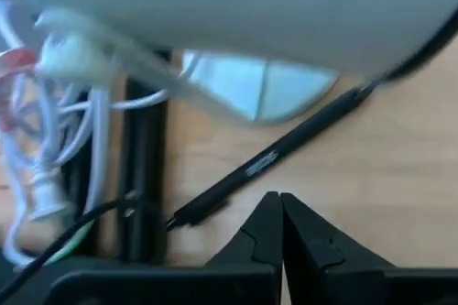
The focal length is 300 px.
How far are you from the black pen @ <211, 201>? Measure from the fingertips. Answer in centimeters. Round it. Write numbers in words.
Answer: eight centimetres
